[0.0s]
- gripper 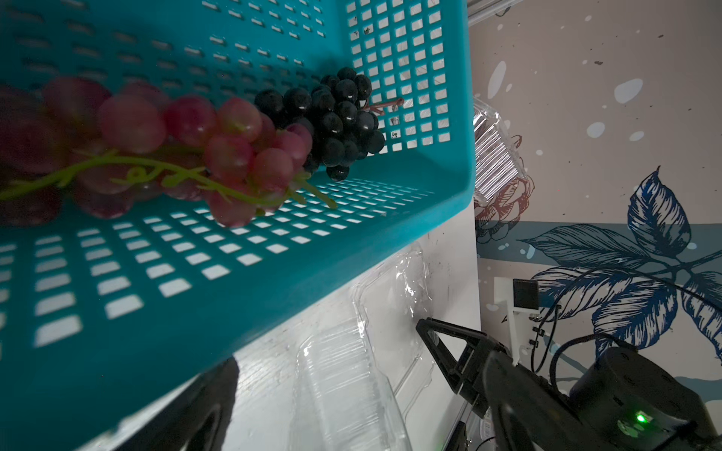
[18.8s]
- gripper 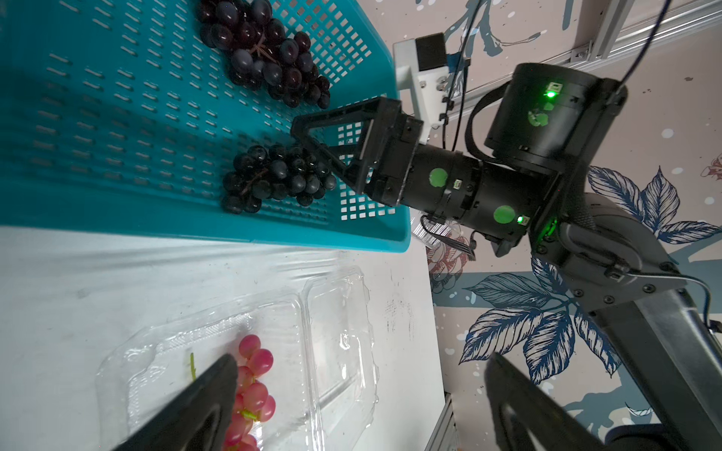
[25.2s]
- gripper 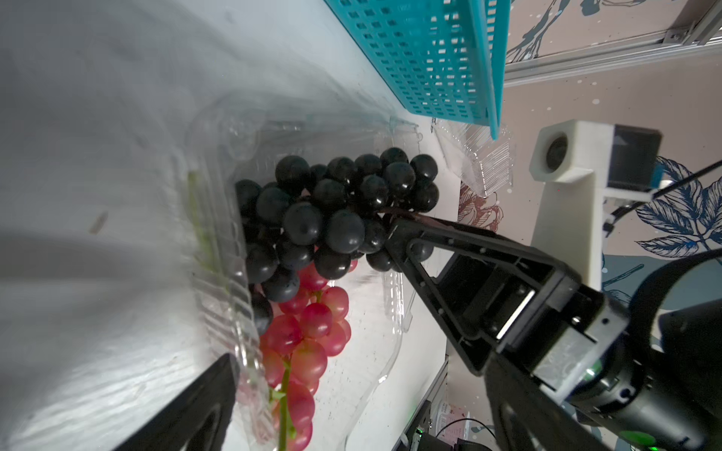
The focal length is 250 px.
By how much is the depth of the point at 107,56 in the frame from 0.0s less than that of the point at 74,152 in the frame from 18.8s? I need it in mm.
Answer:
38 millimetres.
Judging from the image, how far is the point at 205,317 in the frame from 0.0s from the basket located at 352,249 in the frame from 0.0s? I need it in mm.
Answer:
Approximately 51 millimetres.
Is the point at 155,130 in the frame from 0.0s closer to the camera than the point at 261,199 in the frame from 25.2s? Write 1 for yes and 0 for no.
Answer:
1
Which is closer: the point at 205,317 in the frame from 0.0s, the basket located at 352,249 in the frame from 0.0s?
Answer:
The point at 205,317 in the frame from 0.0s.
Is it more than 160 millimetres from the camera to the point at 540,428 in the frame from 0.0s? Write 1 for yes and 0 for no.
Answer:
0
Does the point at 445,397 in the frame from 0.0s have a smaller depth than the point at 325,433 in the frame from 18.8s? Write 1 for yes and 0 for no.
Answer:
0
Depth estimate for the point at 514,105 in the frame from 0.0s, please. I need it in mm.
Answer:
Approximately 511 millimetres.
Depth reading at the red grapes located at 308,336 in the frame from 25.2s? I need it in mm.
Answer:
Approximately 146 millimetres.
